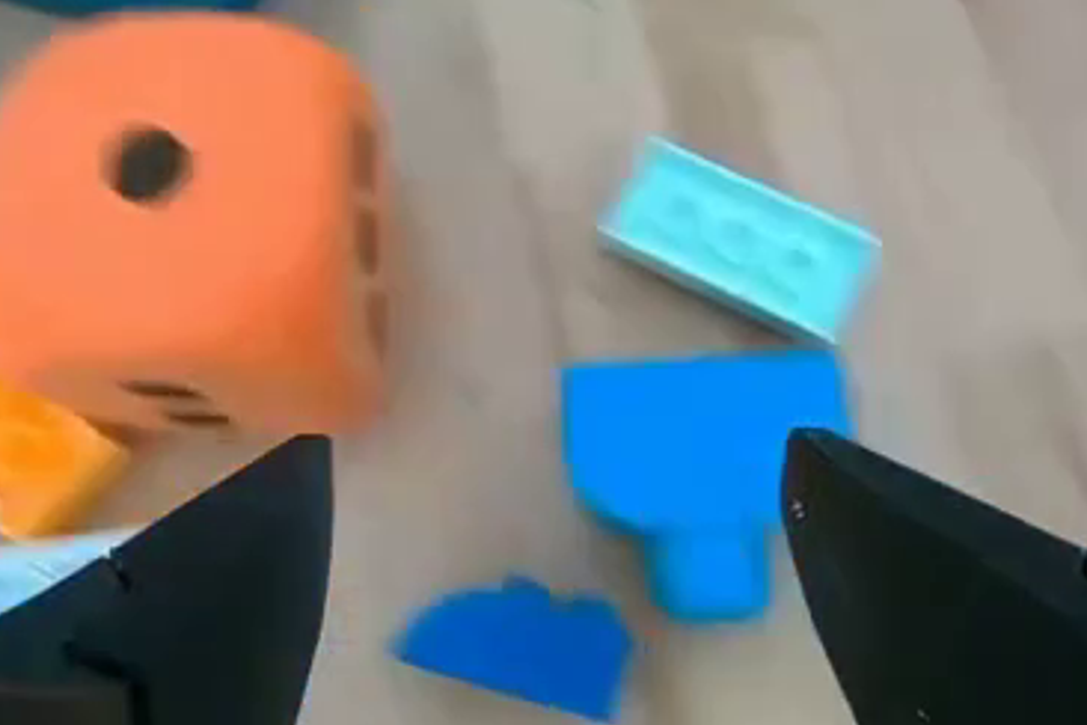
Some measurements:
Q1. In the camera image, which way should you move to go from the orange die at pixel (185, 212) toward the smaller blue block at pixel (518, 640), right or left?
A1. right

Q2. Which direction, left or right, in the image should the smaller blue block at pixel (518, 640) be carried to place it onto the pale teal block at pixel (743, 245)?
A2. right

Q3. After turning the picture upside down, would the smaller blue block at pixel (518, 640) end up nearer the bottom edge than the pale teal block at pixel (743, 245)?
A3. no

Q4. To move the pale teal block at pixel (743, 245) toward the middle of the image, do I slide it right or left?
A4. left

Q5. Should someone behind the camera, looking the same way, grab the orange die at pixel (185, 212) with their right or left hand if they want to reach across their body?
A5. right

